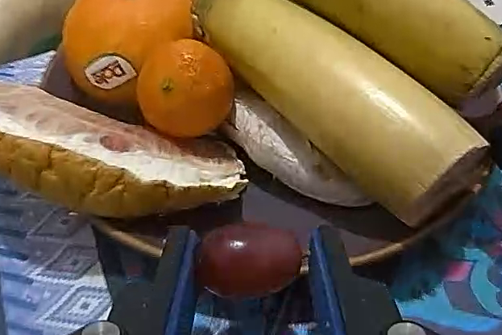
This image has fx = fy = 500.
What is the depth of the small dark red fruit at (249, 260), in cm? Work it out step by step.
Physical size: about 1.8 cm
Edges: (249, 222), (249, 297)
Size in the image = 297 - 222 = 75 px
Distance from the camera = focal length * physical size / size in the image = 500 * 1.8 / 75 = 12.0 cm
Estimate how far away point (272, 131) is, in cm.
16.5
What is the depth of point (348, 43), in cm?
15.4
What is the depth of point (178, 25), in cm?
18.3
